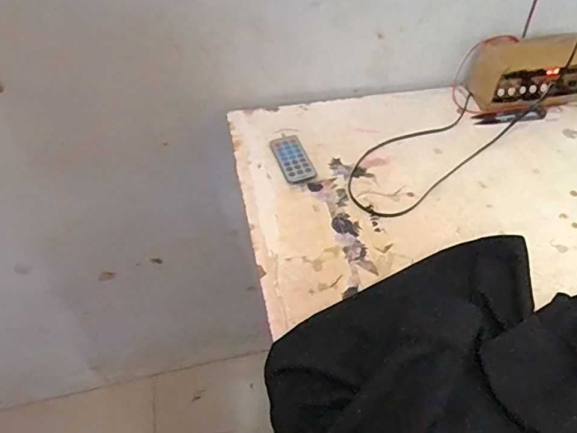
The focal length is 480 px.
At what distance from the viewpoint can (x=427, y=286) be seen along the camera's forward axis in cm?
48.0

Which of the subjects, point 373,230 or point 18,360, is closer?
point 373,230

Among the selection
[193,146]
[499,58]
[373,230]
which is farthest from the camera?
[193,146]

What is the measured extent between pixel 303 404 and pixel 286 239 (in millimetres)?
202

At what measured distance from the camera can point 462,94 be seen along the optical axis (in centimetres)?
72.1

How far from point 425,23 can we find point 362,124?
0.169 m

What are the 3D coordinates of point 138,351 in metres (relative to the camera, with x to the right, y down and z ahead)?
(-0.339, 0.317, 1.151)

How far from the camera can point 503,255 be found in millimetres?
486

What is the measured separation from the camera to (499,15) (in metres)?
0.669

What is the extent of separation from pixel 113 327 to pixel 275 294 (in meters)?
0.680

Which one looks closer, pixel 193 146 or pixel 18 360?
pixel 193 146

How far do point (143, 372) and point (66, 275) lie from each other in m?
0.400

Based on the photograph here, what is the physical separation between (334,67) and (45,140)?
0.414 meters

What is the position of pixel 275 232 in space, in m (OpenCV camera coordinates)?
(-0.012, 0.020, 0.567)

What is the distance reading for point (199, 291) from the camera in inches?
40.77

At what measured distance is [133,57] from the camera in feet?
2.149

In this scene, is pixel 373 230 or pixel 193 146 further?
pixel 193 146

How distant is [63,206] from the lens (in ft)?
2.673

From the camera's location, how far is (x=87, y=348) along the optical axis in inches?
43.58

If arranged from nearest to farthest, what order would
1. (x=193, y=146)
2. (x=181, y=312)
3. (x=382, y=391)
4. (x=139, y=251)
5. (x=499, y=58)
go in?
(x=382, y=391) < (x=499, y=58) < (x=193, y=146) < (x=139, y=251) < (x=181, y=312)

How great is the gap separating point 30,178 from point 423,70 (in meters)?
0.608

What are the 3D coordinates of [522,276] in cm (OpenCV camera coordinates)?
(24.8, 6.3, 47.1)

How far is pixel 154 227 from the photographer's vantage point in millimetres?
861
